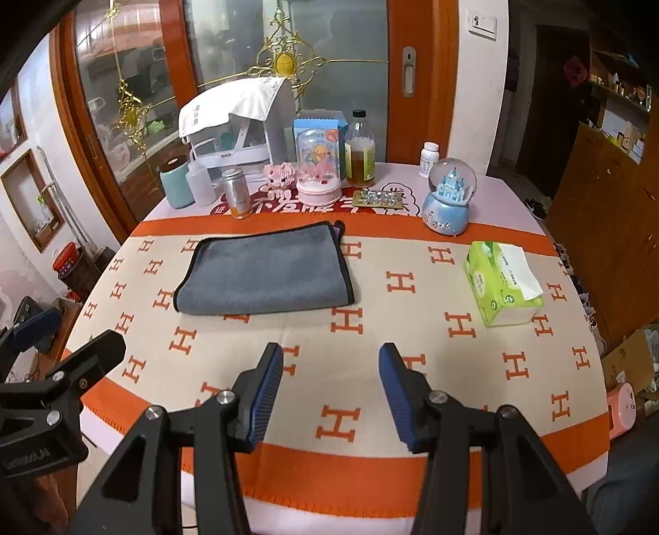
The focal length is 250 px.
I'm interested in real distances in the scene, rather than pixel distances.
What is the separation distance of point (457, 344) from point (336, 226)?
0.315 metres

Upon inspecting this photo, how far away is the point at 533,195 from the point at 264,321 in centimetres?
311.2

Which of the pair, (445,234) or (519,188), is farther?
(519,188)

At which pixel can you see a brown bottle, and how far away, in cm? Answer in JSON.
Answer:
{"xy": [359, 148], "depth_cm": 52.8}

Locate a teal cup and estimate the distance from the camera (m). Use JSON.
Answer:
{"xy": [176, 183], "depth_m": 0.564}

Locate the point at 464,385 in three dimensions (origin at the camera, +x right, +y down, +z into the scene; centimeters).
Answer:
(18.2, 13.9, 28.7)

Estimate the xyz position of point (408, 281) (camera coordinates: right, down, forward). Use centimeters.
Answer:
(13.0, -0.2, 40.8)

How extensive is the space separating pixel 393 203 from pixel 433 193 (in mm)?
115

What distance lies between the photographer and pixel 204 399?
293mm

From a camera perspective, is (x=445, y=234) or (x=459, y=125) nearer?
(x=445, y=234)

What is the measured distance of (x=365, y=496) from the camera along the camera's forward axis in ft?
0.689

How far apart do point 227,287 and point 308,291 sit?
144 mm

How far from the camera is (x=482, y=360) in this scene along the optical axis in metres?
0.306

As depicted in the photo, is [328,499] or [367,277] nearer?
[328,499]

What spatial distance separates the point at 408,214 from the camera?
1.736 ft

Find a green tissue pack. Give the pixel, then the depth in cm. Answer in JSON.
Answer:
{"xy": [503, 283], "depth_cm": 31.3}

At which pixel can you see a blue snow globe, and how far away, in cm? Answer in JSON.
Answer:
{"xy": [448, 198], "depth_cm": 43.5}

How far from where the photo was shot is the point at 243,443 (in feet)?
0.223

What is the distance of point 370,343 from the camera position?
0.342m

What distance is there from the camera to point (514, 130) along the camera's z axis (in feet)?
6.933

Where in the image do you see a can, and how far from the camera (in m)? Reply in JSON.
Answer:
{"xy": [236, 193], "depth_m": 0.505}

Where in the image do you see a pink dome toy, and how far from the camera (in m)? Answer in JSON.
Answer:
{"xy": [319, 169], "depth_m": 0.530}

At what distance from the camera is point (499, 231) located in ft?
1.588
